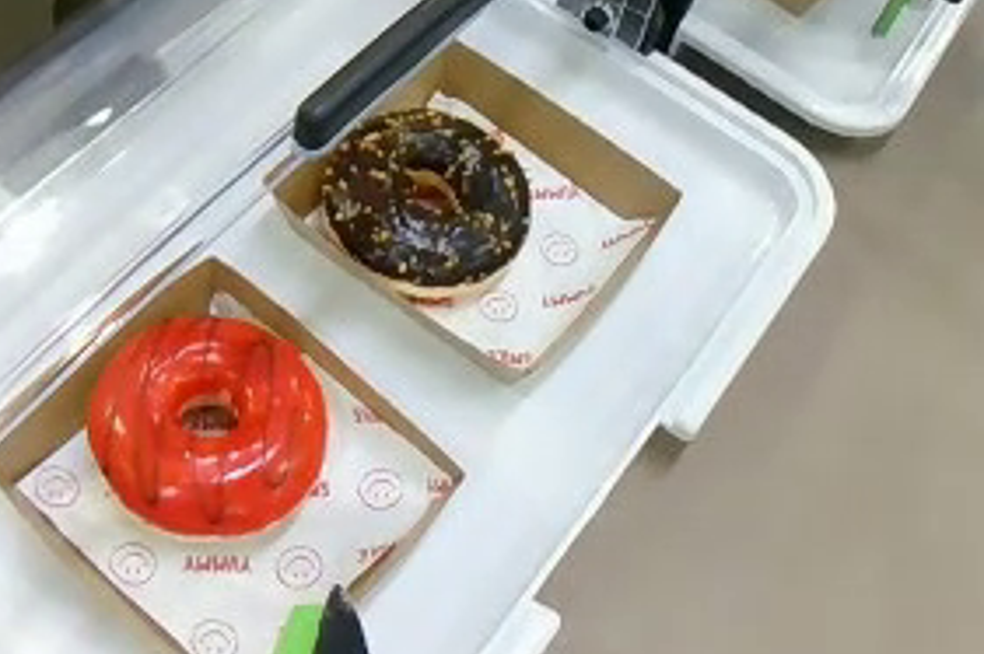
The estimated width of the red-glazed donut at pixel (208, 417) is 95 mm.
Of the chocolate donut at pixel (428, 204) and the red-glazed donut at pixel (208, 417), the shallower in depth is the red-glazed donut.
